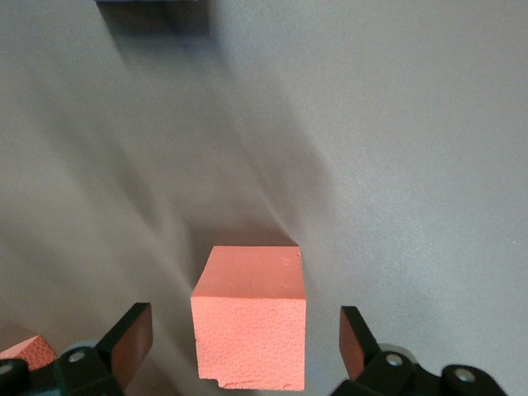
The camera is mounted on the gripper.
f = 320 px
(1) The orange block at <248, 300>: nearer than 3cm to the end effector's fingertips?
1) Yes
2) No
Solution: 1
